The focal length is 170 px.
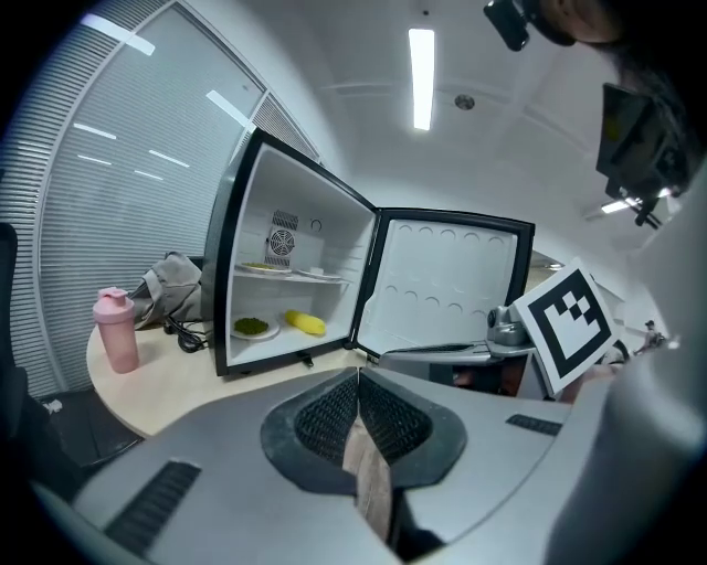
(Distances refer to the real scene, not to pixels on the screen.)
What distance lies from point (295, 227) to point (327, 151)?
2309mm

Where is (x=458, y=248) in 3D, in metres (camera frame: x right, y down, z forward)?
(0.258, -0.085, 0.368)

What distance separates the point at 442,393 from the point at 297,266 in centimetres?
57.0

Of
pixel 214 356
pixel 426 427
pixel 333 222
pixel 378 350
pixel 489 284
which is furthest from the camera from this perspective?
pixel 333 222

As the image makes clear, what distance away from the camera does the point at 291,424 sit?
1.94 inches

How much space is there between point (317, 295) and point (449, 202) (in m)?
2.707

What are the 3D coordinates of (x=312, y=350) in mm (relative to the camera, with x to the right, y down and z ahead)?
(-116, 185, 432)

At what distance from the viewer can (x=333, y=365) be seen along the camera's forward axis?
17.38 inches

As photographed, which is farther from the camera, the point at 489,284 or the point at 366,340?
the point at 366,340

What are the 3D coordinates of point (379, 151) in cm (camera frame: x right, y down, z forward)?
(46.9, -247.0, 262.8)

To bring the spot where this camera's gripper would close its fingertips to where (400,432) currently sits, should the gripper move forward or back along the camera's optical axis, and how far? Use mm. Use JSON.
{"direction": "back", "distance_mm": 47}

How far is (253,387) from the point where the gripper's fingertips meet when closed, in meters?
0.323

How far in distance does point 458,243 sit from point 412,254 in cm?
12.4

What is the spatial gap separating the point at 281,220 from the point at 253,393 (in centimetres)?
52.1

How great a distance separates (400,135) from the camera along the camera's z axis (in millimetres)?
2400

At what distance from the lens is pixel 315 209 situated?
529 mm

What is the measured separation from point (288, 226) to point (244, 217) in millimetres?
145

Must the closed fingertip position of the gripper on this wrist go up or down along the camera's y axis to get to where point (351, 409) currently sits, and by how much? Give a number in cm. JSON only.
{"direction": "down", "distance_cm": 2.7}

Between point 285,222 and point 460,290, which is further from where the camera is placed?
point 285,222

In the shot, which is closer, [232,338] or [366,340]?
[232,338]

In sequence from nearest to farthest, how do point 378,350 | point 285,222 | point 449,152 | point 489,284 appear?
1. point 489,284
2. point 378,350
3. point 285,222
4. point 449,152

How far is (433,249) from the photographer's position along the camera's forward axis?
0.405 meters

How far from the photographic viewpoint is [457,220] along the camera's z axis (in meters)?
0.363

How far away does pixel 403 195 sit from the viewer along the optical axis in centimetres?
256.1

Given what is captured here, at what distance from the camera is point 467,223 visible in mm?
351

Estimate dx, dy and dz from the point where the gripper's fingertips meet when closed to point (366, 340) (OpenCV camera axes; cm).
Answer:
(2.6, 11.2, 35.4)

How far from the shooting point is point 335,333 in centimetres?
52.6
